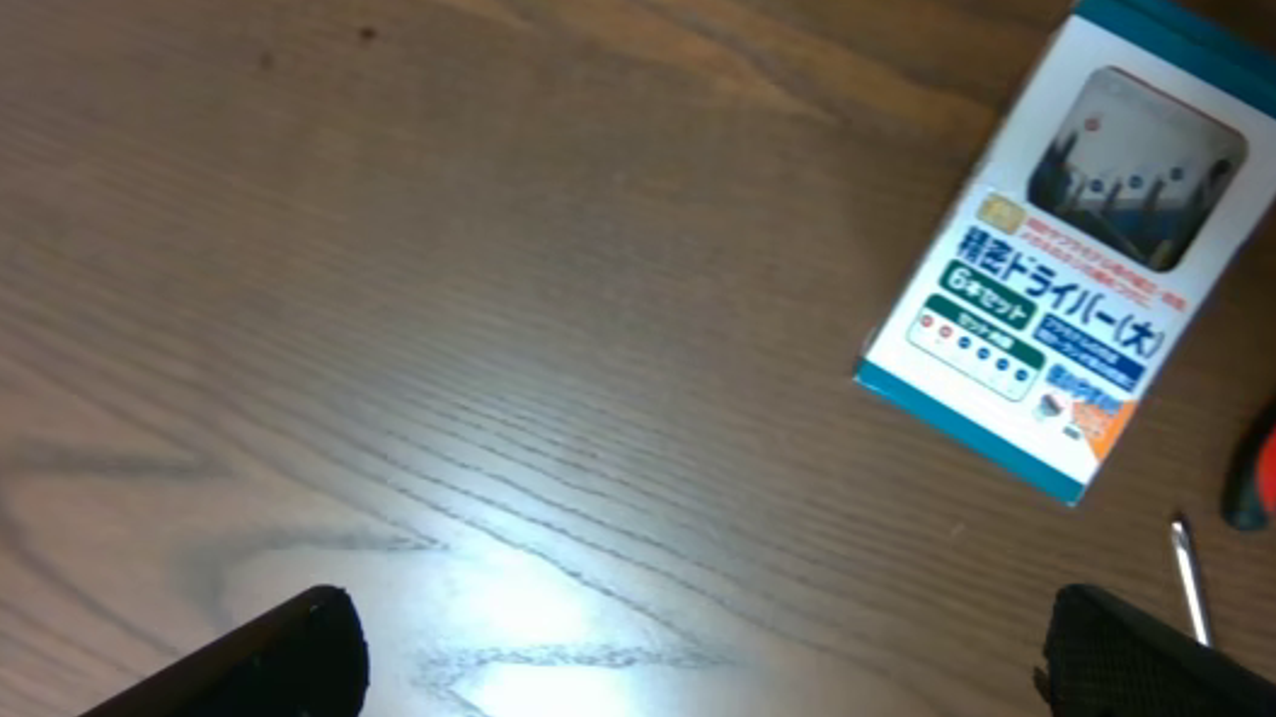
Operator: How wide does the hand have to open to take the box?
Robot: Approximately 0.074 meters
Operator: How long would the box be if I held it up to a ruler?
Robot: Approximately 0.142 meters
